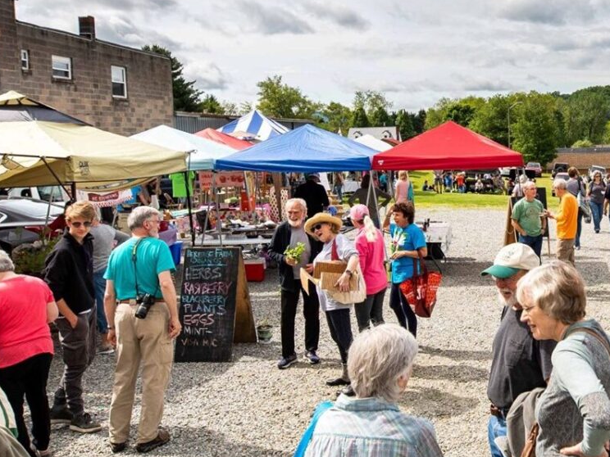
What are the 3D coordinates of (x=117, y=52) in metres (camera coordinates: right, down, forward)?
(-6.44, -6.25, 33.44)

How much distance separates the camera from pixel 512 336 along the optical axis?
3366mm

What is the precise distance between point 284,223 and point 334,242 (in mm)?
1765

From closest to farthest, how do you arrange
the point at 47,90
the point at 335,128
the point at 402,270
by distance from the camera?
1. the point at 402,270
2. the point at 47,90
3. the point at 335,128

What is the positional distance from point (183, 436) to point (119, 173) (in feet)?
17.8

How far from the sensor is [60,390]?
7511mm

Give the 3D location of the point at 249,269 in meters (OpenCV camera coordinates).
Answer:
(-0.86, 0.70, 14.53)

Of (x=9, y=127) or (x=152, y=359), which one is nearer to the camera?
(x=152, y=359)

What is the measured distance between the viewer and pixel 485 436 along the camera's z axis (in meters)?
6.41

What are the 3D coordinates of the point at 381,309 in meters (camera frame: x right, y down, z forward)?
(0.89, 0.94, 9.91)

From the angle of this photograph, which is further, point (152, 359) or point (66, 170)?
point (66, 170)

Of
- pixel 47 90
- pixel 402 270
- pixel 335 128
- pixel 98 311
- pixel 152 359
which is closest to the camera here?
pixel 152 359

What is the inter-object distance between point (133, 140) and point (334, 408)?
11.1 m

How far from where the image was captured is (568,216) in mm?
12640

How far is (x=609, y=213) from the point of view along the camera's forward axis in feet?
61.1

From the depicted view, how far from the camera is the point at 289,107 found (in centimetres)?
6799

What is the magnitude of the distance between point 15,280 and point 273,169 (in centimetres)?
812

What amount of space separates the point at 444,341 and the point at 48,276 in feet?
14.4

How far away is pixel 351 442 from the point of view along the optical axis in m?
2.57

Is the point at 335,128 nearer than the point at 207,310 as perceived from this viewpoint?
No

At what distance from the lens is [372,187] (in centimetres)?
1447

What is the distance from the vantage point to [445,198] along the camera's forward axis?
4403 centimetres

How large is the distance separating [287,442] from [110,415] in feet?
4.66
